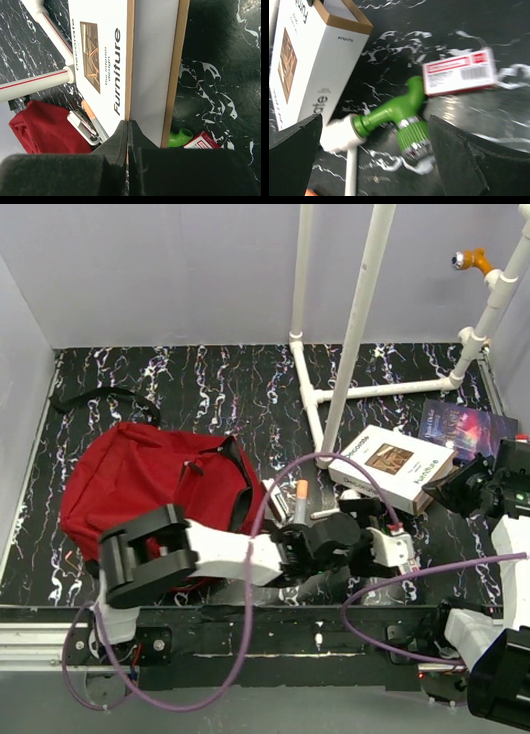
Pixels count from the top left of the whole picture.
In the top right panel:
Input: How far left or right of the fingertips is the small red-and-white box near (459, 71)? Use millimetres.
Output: 88 right
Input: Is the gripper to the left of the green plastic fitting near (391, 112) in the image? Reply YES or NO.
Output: YES
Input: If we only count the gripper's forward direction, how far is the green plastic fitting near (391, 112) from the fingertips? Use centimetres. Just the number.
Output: 3.6
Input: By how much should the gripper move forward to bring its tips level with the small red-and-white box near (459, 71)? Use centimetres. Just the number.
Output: 5.9
